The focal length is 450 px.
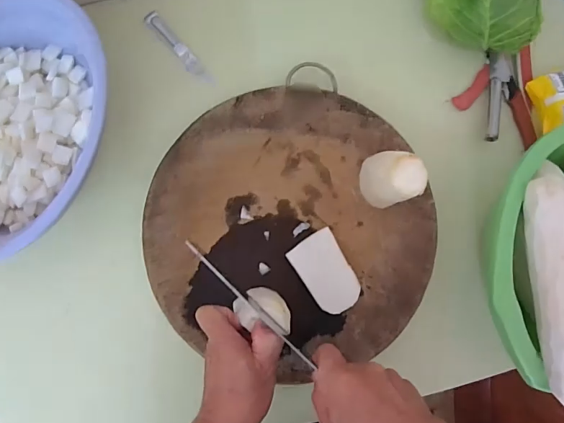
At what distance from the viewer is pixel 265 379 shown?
359mm

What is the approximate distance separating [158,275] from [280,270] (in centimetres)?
13.2

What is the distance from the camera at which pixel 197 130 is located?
1.566 ft

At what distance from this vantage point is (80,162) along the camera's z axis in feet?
1.303

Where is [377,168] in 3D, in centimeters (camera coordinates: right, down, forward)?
(9.7, -4.5, 44.8)

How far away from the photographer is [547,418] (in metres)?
0.754

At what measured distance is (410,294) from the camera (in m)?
0.498

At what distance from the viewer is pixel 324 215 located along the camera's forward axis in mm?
490

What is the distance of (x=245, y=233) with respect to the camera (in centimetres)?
48.2

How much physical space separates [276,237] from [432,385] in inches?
11.03

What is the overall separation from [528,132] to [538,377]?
33.9 centimetres

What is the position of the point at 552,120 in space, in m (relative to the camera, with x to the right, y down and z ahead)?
(0.370, -0.136, 0.527)

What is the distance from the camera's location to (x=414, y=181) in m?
0.418

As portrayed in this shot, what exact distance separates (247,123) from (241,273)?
16.4 centimetres

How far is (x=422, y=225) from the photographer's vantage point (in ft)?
1.650

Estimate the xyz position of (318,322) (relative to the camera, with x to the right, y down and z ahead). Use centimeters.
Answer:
(4.0, 12.1, 47.4)
